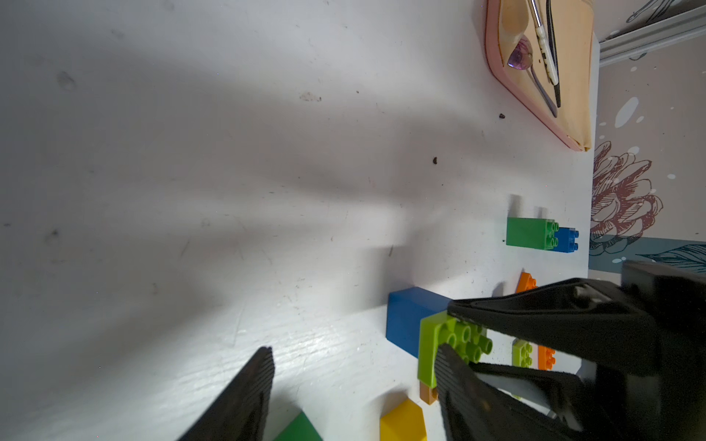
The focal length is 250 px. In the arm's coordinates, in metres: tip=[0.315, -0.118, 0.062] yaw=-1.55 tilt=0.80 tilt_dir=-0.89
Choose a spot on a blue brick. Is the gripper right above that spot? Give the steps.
Blue brick: at (408, 317)
Spot straight below the gripper: (294, 315)
Error right in the picture: about 0.072 m
Error up in the picture: about -0.013 m
Picture right, in the arm's axes = (cos(yaw), sin(yaw)) = (cos(-1.55), sin(-1.55)) = (0.021, -1.000)
Picture up, in the arm's axes = (-sin(yaw), cos(yaw)) = (1.000, 0.021)
Move = error right * picture right + error up * picture up = 0.072 * (0.021, -1.000) + (-0.013) * (1.000, 0.021) = (-0.011, -0.072) m
Target = tip + move = (0.315, -0.118) + (-0.011, -0.072) = (0.304, -0.190) m
Distance to move = sqrt((-0.011)^2 + (-0.072)^2) = 0.073 m
Lined up (within 0.02 m)? 0.073 >= 0.02, so no
